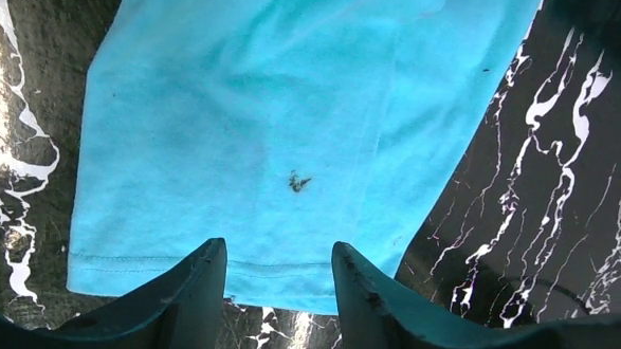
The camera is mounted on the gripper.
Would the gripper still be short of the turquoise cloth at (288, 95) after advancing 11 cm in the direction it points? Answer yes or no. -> No
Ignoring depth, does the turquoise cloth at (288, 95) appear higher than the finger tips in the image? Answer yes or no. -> Yes
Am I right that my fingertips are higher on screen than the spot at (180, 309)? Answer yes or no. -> Yes
